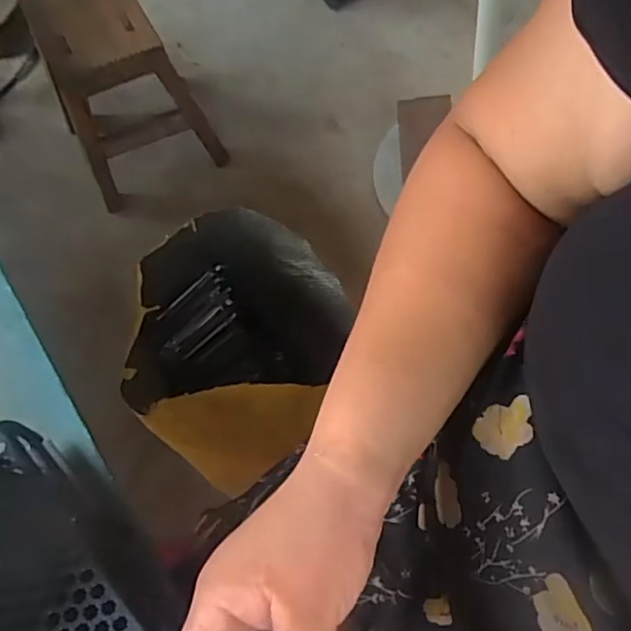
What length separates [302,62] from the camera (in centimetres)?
132.3

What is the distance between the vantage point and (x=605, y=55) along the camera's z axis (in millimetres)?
224

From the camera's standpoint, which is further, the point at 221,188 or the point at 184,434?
the point at 221,188

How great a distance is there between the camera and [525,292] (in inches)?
12.54

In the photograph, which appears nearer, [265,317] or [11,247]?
[265,317]

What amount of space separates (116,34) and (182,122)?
0.17m

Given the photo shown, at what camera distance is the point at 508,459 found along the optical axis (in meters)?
0.29

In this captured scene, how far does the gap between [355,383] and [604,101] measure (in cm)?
16.4

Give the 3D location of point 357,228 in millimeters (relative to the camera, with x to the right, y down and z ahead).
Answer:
(83, -158, 1128)

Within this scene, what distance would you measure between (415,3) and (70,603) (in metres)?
1.38

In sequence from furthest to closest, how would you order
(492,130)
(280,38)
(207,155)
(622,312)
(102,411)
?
(280,38)
(207,155)
(102,411)
(492,130)
(622,312)

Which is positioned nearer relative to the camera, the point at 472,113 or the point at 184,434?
the point at 472,113

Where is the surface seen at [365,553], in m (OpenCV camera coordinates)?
(0.023, 0.112, 0.266)

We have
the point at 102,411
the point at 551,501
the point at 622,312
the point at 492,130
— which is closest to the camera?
the point at 622,312

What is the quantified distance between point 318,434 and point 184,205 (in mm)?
940

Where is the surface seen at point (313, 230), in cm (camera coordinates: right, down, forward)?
(0.0, -15.3, 112.9)

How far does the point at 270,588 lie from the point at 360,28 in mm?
1317

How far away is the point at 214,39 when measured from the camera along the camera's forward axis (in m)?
1.40

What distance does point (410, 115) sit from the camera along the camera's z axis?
43.33 inches

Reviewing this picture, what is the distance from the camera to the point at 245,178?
116.5cm

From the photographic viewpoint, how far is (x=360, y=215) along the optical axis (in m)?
1.13

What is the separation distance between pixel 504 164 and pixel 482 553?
0.675ft

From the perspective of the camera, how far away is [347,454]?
276 mm
